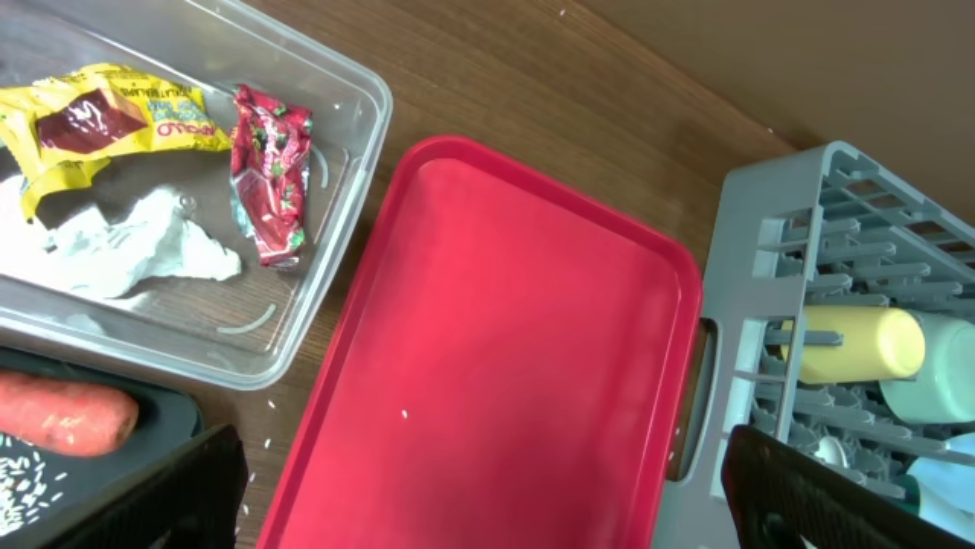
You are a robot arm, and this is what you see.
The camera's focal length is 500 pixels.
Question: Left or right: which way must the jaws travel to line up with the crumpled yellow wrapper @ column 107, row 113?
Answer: Left.

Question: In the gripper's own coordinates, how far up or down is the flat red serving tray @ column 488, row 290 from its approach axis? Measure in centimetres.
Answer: 11 centimetres down.

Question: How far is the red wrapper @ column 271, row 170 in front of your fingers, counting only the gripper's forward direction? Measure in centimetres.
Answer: 25 centimetres.

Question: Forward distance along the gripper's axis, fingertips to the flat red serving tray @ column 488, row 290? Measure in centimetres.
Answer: 28 centimetres.

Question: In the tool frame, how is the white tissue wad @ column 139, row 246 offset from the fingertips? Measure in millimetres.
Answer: 210 millimetres left, 42 millimetres down and 202 millimetres forward.

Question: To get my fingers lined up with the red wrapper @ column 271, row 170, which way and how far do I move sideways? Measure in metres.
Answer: 0.14 metres left.

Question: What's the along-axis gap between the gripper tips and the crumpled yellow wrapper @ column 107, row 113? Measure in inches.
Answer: 8 inches.

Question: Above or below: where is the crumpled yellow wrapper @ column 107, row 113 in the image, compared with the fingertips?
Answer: Above.

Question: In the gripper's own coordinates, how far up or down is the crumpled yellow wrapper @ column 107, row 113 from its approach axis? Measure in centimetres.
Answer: 3 centimetres up.

